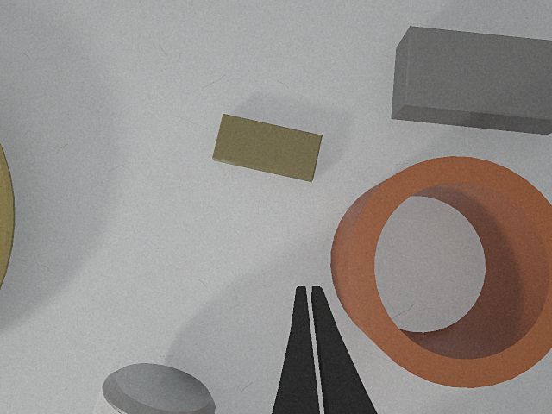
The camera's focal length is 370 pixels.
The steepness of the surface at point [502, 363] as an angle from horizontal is 0°.
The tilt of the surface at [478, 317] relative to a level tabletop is 90°.
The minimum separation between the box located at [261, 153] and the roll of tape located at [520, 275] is 1.0 inches.
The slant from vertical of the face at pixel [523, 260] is 0°.
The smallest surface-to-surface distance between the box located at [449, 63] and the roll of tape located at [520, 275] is 1.3 inches.
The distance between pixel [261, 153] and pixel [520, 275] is 5.6 inches.
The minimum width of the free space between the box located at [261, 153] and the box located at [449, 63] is 1.7 inches.
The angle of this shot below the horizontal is 84°.
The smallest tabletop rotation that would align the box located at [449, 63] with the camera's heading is 88°.
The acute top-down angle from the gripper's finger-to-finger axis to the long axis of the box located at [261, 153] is 12°.
